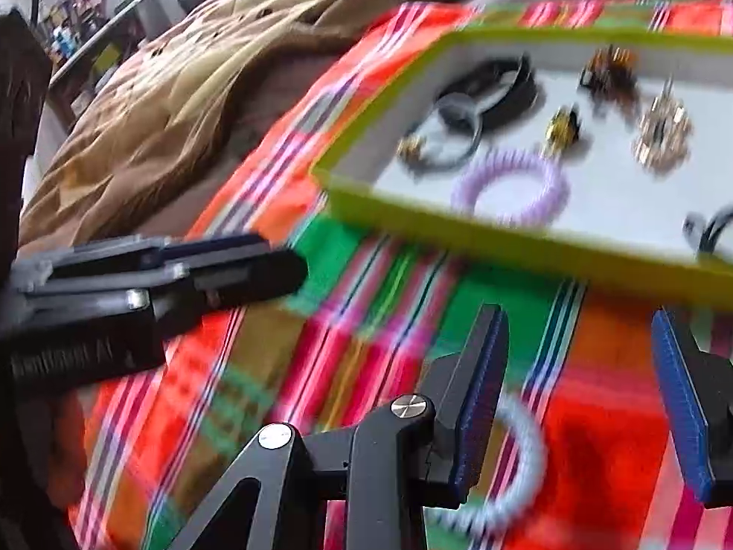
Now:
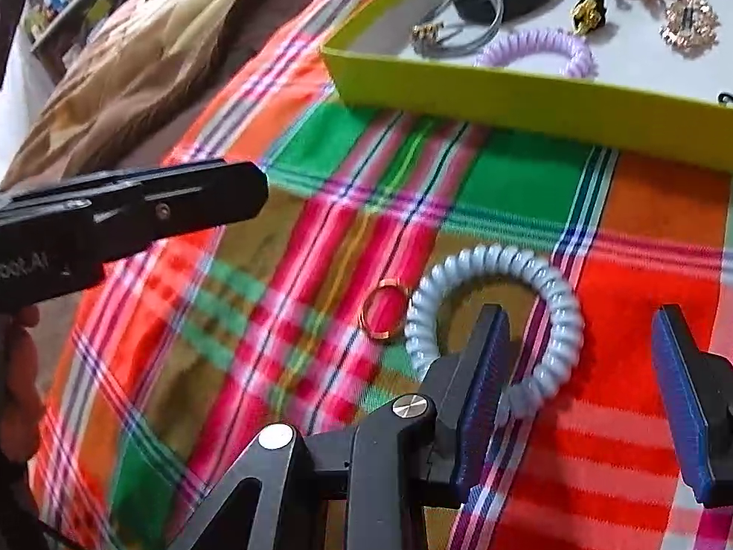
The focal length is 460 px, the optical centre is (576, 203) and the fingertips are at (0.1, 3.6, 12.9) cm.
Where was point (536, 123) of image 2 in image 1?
[511, 253]
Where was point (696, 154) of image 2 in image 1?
[658, 288]
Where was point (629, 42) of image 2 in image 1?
[602, 160]
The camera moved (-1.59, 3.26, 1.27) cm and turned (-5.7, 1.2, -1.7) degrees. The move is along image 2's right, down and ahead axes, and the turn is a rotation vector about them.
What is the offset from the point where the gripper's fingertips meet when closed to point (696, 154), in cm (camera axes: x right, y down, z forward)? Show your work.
In image 1: (658, 288)
Lens distortion: small
With the camera's turn undone = (658, 288) rotated by (5.7, -1.2, 1.7) degrees = (645, 243)
Shift in y = 243 - 154 = 89 px
Pixels from centre = 243 - 203 = 40 px
Depth = (focal length * move down - pixels from centre * move ahead) / shift = (460 * 3.26 - 40 * 1.27) / 89 = (1499.6 - 50.8) / 89 = 1448.8 / 89 = 16.3 cm
Right of the camera ~ 4.4 cm
Down from the camera ~ -1.8 cm
From the fingertips = (right, down, depth) - fingertips = (4.4, -1.8, 16.3) - (0.1, 3.6, 12.9) = (4.3, -5.4, 3.4) cm
Between the fingers? no
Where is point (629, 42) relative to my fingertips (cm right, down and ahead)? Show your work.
In image 1: (602, 160)
Lens distortion: too large to triangulate
Estimated depth ~ 20.7 cm
Right of the camera ~ 2.5 cm
Down from the camera ~ -7.7 cm
From the fingertips = (right, down, depth) - fingertips = (2.5, -7.7, 20.7) - (0.1, 3.6, 12.9) = (2.4, -11.3, 7.8) cm
Between the fingers? no
